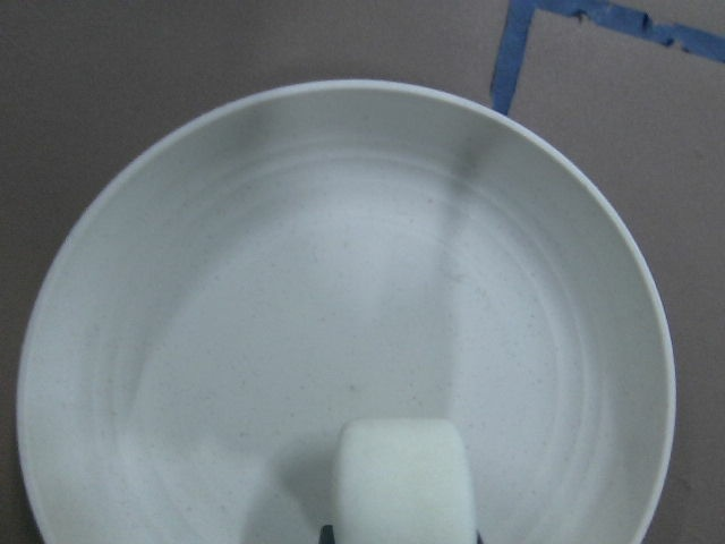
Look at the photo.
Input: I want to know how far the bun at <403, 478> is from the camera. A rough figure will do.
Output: Roughly 15cm.
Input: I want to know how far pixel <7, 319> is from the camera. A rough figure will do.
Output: Roughly 18cm.
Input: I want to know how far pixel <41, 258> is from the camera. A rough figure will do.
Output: Roughly 19cm.
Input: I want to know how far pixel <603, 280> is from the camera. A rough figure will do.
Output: Roughly 19cm.
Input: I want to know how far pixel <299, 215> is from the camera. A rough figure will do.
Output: Roughly 19cm.
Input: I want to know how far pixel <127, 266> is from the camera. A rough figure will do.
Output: Roughly 18cm.
